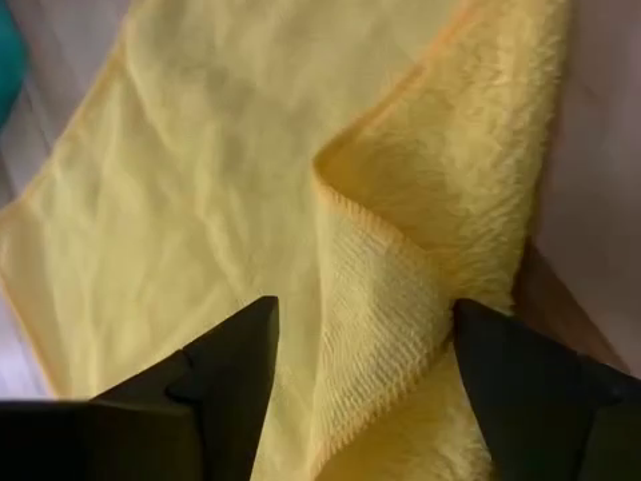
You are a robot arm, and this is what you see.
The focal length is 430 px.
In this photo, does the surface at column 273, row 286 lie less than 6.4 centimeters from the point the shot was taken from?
no
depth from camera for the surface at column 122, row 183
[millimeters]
about 210 millimeters
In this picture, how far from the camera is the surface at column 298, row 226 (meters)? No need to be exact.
about 0.15 meters
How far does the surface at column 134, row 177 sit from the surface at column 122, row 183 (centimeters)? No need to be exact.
about 1 centimeter
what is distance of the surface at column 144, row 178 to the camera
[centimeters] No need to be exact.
about 20 centimeters
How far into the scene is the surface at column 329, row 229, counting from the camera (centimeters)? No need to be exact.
about 12 centimeters
